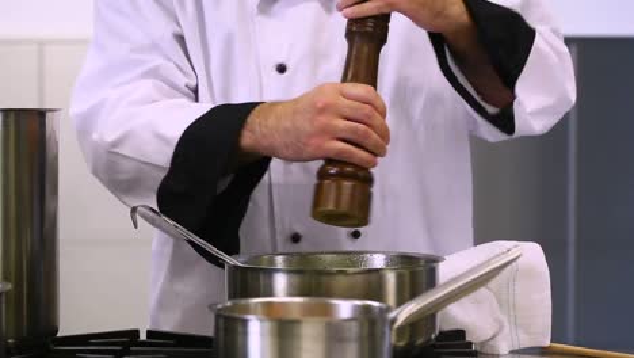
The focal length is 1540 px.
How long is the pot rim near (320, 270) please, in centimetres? The physical length of the pot rim near (320, 270) comes to roughly 19 cm.
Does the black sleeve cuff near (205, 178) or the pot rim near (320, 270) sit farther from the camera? Between the black sleeve cuff near (205, 178) and the pot rim near (320, 270), the one lying at greater depth is the black sleeve cuff.
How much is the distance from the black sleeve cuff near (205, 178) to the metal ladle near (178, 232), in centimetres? The distance separating the black sleeve cuff near (205, 178) and the metal ladle near (178, 232) is roughly 13 cm.
